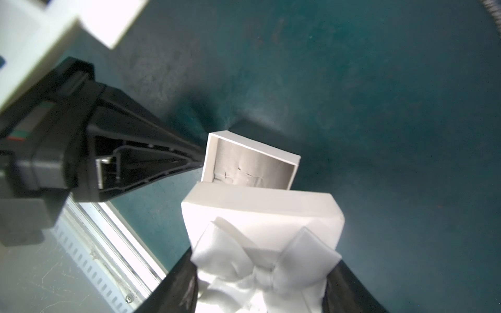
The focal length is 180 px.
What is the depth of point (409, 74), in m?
0.123
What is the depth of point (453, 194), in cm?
12.6
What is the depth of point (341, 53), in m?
0.132
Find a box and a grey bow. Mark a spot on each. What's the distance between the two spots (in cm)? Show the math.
Box: at (242, 162), depth ≈ 15.8 cm
Grey bow: at (291, 282), depth ≈ 7.1 cm
Difference in the image plane ≈ 4.8 cm
Depth difference = 15.8 − 7.1 = 8.7 cm
Straight-line distance = √(difference in the image plane² + depth difference²) = √(4.8² + 8.7²) = 9.9 cm
